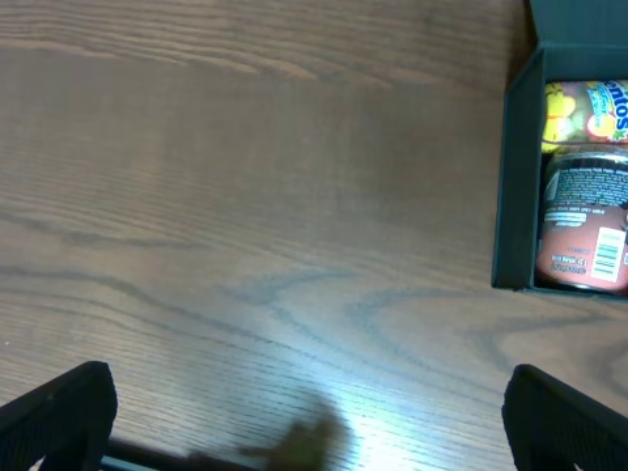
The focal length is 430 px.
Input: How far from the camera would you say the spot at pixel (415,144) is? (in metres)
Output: 0.400 metres
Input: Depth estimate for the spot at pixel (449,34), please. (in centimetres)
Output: 40.6 centimetres
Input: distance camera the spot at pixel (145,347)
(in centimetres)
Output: 41.2 centimetres
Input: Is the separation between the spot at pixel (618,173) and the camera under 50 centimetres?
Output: yes
